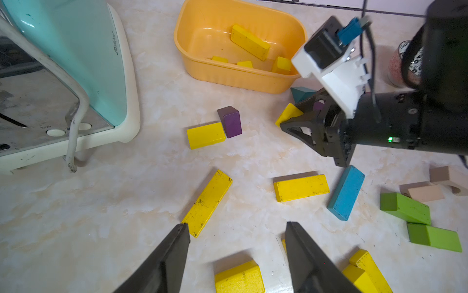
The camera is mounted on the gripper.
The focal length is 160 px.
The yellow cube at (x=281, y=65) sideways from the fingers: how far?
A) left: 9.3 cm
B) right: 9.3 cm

B) right: 9.3 cm

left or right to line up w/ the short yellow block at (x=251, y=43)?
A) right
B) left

A) right

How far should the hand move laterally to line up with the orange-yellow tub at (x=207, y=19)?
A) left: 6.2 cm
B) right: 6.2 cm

A) left: 6.2 cm

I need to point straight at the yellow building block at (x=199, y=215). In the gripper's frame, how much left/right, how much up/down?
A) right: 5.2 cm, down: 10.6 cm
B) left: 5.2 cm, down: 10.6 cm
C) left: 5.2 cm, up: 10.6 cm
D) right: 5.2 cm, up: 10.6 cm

B) left: 5.2 cm, down: 10.6 cm

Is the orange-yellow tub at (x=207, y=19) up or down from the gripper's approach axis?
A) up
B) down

A) up

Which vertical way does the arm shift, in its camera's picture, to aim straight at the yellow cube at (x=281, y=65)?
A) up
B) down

A) up

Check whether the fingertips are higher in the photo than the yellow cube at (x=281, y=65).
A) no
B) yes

A) no

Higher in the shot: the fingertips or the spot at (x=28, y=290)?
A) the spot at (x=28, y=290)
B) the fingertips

B) the fingertips

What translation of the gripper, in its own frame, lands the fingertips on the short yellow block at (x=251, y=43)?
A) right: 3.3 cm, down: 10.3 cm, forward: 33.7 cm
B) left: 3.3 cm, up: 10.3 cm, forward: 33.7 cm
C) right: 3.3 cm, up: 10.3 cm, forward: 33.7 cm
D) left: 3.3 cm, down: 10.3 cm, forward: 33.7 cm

C) right: 3.3 cm, up: 10.3 cm, forward: 33.7 cm

